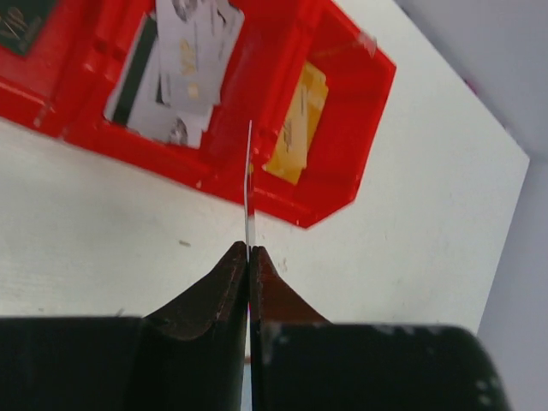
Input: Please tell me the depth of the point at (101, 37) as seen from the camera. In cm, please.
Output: Roughly 20.3 cm from the viewpoint.
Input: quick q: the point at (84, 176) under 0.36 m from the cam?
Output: Yes
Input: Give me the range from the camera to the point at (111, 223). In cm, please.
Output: 29.8 cm or so.
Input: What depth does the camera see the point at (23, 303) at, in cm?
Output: That's 26.8 cm.
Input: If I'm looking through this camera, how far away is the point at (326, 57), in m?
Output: The camera is 0.364 m from the point at (326, 57).
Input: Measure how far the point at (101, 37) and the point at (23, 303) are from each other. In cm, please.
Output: Just about 20.1 cm.
